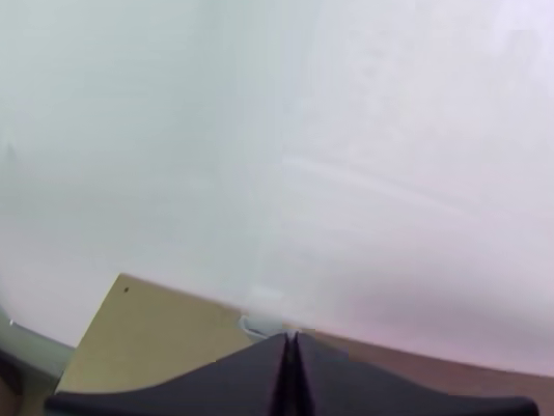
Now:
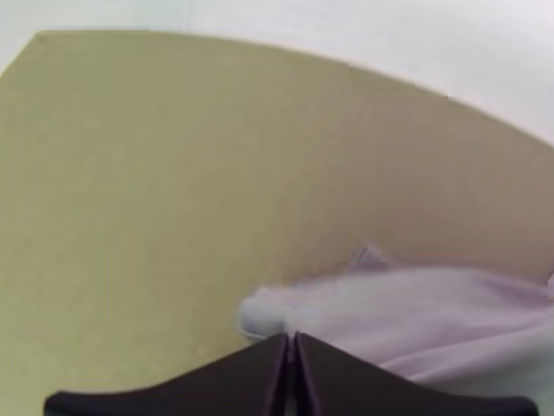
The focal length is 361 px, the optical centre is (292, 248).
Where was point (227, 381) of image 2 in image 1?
on the gripper
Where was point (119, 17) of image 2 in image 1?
[200, 286]
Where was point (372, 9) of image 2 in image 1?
[416, 308]
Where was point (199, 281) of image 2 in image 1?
out of view
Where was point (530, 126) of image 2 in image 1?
[540, 368]
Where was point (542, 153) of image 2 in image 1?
[545, 394]
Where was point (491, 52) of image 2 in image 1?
[511, 326]
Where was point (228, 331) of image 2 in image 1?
out of view
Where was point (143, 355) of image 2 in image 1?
out of view
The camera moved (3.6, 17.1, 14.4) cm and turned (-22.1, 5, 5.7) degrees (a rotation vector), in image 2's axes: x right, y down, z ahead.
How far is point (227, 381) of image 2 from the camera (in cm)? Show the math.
In image 1: it moves with the camera, so can't triangulate
Estimated depth ≈ 6.2 cm
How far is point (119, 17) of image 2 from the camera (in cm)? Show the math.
In image 1: (200, 286)
Lens distortion: too large to triangulate
Estimated depth ≈ 34.9 cm
